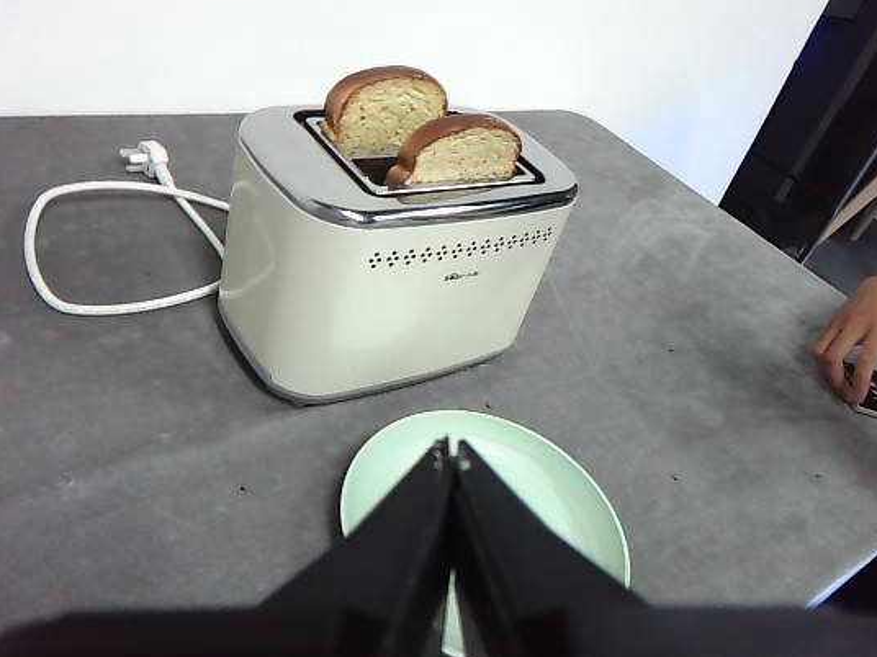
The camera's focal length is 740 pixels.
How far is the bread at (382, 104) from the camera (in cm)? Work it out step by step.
Actual size: about 8.3 cm
Edge pixels: (336, 143), (422, 72)
Size in the image = sqrt((422 - 336)^2 + (143 - 72)^2) = 112 px
Distance = focal length * actual size / size in the image = 740 * 8.3 / 112 = 54.8 cm
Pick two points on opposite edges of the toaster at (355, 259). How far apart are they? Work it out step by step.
Actual size: about 24.4 cm
Edge pixels: (225, 246), (538, 279)
Size in the image = sqrt((538 - 225)^2 + (279 - 246)^2) = 315 px
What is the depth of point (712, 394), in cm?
72.5
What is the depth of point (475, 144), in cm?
50.8
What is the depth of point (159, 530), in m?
0.454
